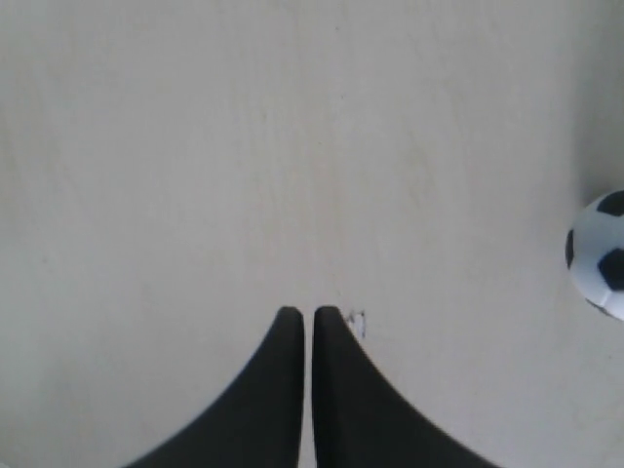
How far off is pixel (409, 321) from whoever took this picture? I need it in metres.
0.165m or so.
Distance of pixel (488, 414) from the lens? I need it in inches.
About 6.6in from the camera.
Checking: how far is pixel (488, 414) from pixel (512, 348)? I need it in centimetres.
That's roughly 2.7cm.
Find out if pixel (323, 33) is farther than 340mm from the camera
no
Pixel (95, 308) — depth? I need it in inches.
Its depth is about 8.1in.
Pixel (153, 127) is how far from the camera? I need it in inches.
Roughly 6.8in from the viewpoint.
